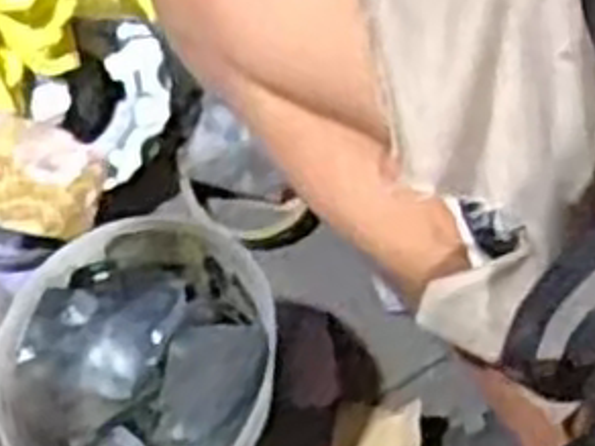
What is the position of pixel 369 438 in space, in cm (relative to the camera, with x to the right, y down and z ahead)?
(4.4, 13.2, 80.8)

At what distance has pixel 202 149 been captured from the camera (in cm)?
83.5

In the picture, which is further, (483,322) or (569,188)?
(483,322)

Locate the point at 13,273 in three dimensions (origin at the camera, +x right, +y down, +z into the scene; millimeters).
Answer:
(-177, 32, 841)

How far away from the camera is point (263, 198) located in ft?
2.794

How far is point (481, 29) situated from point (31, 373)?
0.351 m

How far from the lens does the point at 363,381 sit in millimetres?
825

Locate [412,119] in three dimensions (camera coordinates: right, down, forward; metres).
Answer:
(0.050, -0.045, 0.587)

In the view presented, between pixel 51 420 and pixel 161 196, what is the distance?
17.0 centimetres

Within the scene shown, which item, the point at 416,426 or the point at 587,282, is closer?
the point at 587,282

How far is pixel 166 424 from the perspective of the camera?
30.25 inches

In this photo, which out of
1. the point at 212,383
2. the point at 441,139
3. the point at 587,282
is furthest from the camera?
the point at 212,383

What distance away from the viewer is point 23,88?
0.824m

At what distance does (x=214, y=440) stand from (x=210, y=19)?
0.240 m

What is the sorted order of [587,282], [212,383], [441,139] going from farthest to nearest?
[212,383] → [441,139] → [587,282]

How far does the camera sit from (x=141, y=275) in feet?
2.601

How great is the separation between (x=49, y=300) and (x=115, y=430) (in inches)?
3.43

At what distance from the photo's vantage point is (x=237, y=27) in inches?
26.24

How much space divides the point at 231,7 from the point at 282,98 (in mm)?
51

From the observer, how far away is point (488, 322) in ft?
2.086

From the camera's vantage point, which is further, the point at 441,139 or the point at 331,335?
the point at 331,335

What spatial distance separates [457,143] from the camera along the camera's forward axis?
22.99 inches

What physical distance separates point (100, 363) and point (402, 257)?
0.679 ft
